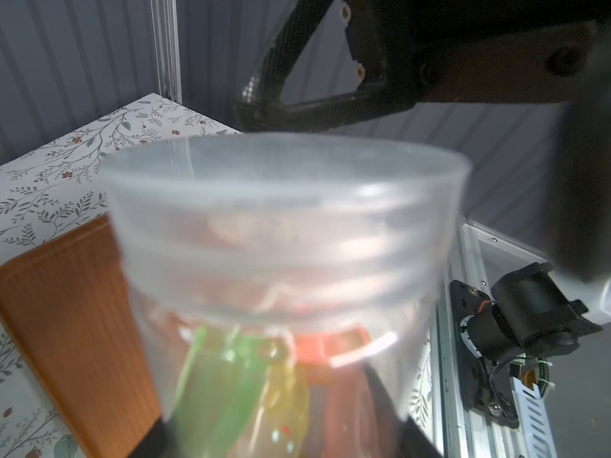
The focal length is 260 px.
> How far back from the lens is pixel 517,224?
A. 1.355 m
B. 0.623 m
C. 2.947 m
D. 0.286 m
B
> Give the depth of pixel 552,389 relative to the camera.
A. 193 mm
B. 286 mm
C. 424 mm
C
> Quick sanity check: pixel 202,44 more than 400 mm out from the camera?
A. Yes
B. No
A
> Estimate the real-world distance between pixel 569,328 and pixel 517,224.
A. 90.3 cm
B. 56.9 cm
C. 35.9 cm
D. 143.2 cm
C
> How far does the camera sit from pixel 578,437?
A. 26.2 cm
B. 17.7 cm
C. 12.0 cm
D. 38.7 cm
D
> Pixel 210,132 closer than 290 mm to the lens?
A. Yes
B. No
B
